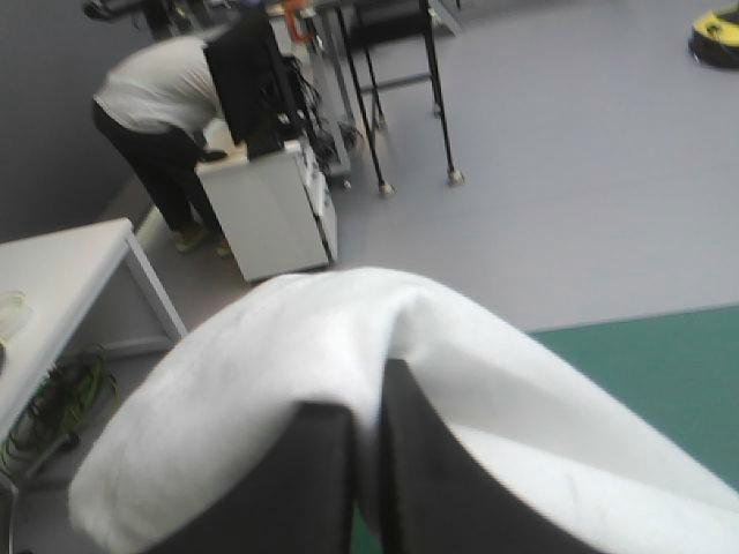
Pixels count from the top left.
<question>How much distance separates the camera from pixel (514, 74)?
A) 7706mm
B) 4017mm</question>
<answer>B</answer>
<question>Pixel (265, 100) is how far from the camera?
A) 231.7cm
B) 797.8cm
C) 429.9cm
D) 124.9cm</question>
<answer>A</answer>
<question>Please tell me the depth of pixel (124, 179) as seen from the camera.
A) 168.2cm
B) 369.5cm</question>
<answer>B</answer>
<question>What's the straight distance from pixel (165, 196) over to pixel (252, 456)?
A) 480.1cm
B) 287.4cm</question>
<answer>B</answer>
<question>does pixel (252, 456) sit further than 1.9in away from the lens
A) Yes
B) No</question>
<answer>A</answer>
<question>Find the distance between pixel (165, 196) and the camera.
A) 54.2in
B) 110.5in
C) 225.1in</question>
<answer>B</answer>
